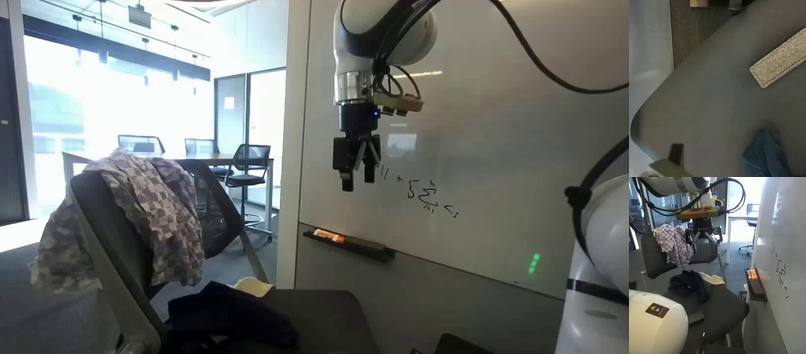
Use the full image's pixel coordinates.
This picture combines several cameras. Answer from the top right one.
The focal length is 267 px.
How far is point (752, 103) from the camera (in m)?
0.54
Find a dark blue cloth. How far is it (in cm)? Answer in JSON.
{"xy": [773, 172], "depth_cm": 54.7}
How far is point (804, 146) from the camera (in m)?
0.56
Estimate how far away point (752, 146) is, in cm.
56.4
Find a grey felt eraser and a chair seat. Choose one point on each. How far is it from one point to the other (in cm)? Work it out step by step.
Grey felt eraser: at (785, 57), depth ~ 50.7 cm
Chair seat: at (704, 103), depth ~ 55.6 cm
Difference across the image ~ 17.5 cm
Depth difference = 55.6 - 50.7 = 4.9 cm
Total distance = sqrt(difference across the image**2 + depth difference**2) = sqrt(17.5**2 + 4.9**2) = 18.2 cm
